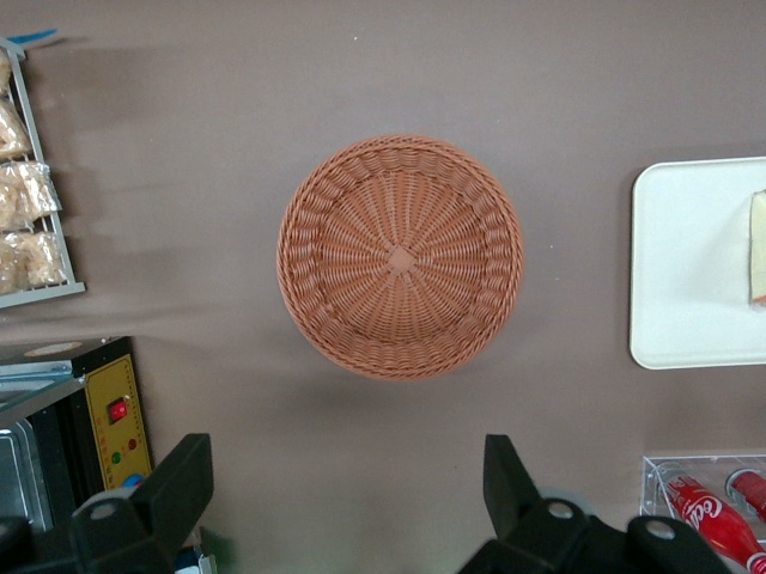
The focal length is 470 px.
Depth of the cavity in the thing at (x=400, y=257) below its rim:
1.8 inches
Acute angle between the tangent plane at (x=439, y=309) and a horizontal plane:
5°
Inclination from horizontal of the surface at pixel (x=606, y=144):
0°
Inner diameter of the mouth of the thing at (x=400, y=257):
10.8 inches
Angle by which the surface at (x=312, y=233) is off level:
48°
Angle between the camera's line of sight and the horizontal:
82°
